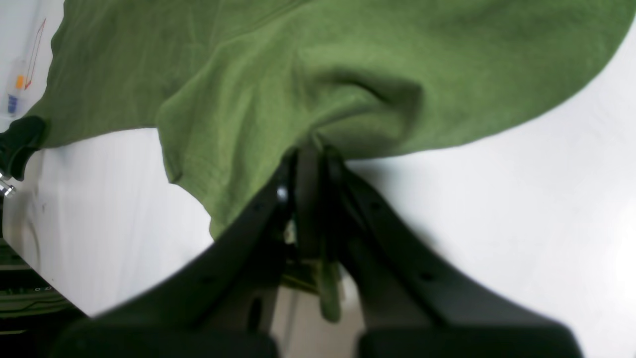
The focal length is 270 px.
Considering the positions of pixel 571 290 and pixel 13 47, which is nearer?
pixel 571 290

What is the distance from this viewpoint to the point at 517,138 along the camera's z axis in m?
0.103

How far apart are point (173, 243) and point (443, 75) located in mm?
220

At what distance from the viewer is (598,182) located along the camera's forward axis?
92mm

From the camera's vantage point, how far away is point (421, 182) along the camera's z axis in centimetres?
11.9

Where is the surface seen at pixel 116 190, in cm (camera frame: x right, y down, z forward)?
(-20.5, 1.1, 27.4)

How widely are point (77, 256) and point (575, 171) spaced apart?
0.446 meters

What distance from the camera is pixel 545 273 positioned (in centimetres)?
9.8

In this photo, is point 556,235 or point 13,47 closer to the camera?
point 556,235

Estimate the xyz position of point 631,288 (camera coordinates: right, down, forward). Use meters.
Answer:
(0.102, 0.036, 0.086)

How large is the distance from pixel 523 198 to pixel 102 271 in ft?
1.194

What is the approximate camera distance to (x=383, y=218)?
7.7 cm

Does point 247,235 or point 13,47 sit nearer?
point 247,235

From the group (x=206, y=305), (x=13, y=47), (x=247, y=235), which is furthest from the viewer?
(x=13, y=47)

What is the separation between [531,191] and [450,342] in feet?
0.294

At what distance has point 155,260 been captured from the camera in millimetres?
230

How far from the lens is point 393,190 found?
12.2cm

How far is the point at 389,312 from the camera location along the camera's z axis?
67 mm

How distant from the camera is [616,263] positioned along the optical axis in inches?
3.48

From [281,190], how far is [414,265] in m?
0.047

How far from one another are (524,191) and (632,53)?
0.183 feet

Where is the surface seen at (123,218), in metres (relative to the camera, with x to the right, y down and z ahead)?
(-0.190, 0.038, 0.264)

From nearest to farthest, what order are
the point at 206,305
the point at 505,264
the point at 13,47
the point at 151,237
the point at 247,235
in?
the point at 206,305
the point at 247,235
the point at 505,264
the point at 151,237
the point at 13,47
